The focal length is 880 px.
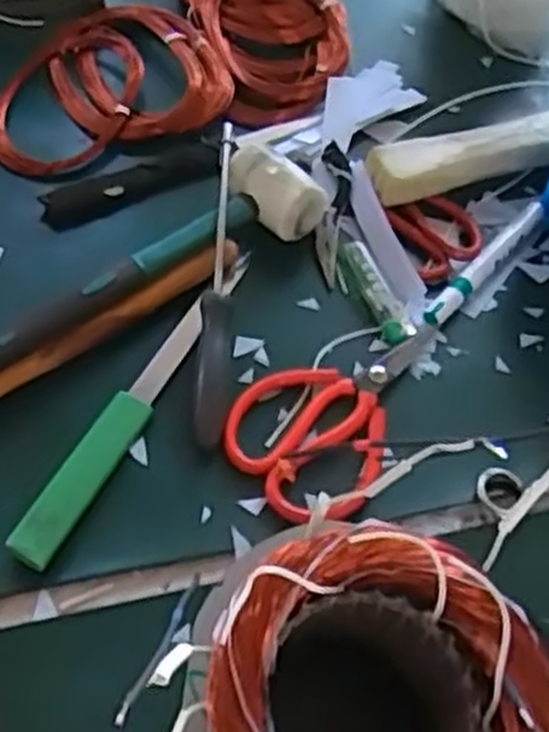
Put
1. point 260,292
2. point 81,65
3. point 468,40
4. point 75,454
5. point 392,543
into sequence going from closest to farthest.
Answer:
point 392,543 → point 75,454 → point 260,292 → point 81,65 → point 468,40

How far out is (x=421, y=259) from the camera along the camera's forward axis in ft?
2.101

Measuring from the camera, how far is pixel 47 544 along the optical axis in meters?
0.499

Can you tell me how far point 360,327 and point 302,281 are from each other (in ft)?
0.173

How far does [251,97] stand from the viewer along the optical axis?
704 mm

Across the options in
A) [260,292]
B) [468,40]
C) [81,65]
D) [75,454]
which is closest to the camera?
[75,454]

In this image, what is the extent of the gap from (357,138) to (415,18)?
192 mm

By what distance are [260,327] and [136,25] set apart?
12.33 inches

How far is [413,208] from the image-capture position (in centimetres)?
66.2

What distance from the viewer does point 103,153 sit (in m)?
0.664

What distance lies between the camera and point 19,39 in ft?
2.358

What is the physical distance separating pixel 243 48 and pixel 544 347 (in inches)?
13.71

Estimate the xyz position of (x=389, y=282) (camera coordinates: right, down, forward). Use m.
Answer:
(0.079, -0.060, 0.628)

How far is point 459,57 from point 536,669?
576 mm

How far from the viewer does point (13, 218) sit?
0.629 metres

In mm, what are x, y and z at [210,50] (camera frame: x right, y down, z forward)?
(-53, -268, 721)

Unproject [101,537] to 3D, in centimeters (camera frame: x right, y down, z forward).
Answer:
(-10.0, 9.7, 51.8)

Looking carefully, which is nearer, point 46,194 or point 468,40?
point 46,194

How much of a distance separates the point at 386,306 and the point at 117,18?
35.2cm

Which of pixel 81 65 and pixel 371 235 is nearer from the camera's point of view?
pixel 371 235

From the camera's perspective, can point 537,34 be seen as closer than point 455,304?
No

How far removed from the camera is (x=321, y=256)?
641mm

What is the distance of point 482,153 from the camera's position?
2.180 ft
